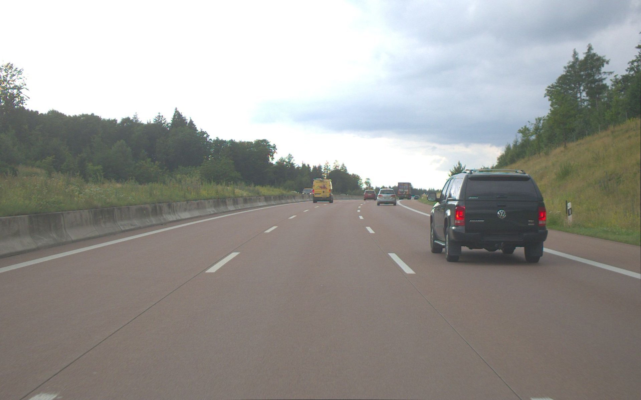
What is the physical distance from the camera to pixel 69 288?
16465 millimetres

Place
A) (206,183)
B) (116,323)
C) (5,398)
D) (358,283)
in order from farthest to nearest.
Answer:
(206,183), (358,283), (116,323), (5,398)

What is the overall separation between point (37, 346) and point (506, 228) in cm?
1174

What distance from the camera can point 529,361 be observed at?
9.99m

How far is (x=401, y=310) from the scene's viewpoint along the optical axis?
1396 cm

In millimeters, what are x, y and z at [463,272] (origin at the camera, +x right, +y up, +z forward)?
(2535, -1328, 20024)

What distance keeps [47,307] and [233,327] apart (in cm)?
304

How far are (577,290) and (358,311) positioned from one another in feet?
14.6

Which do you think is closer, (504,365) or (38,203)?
(504,365)

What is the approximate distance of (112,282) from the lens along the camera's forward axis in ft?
57.5

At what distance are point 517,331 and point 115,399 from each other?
5363mm

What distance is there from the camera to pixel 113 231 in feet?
112

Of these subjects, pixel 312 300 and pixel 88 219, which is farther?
pixel 88 219

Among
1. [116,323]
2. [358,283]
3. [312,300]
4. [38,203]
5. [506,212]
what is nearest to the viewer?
[116,323]

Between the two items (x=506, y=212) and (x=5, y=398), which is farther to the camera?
(x=506, y=212)

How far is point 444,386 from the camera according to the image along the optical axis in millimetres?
8631

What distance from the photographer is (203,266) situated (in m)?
21.2

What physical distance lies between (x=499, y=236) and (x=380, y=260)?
3.14 m

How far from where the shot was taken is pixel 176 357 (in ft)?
32.9

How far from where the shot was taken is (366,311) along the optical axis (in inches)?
543

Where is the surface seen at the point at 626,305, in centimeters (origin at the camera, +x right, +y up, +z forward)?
(397, -141, 1472)

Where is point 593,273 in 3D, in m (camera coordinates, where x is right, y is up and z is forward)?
(4.80, -1.35, 19.96)

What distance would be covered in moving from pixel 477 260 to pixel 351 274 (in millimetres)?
3016
